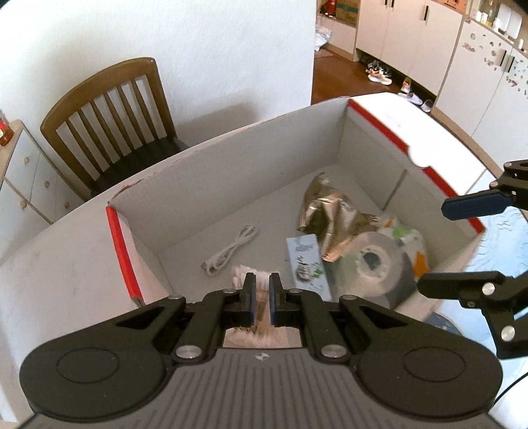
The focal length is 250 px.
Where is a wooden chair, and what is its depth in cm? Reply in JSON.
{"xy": [112, 112], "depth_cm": 72.1}
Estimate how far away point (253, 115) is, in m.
1.146
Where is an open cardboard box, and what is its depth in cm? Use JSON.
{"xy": [251, 172], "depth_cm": 26.3}
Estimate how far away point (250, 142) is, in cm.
23.1
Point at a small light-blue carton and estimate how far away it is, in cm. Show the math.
Location: (307, 264)
Endpoints: (292, 273), (323, 265)
Apparent size = √((323 - 292)² + (273 - 265)²) = 32 px
True size ≈ 3.1 cm
Depth = focal length · true size / apparent size = 250 · 3.1 / 32 = 24.2 cm
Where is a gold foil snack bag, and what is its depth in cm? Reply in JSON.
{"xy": [330, 211], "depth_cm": 23.8}
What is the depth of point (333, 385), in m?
0.043
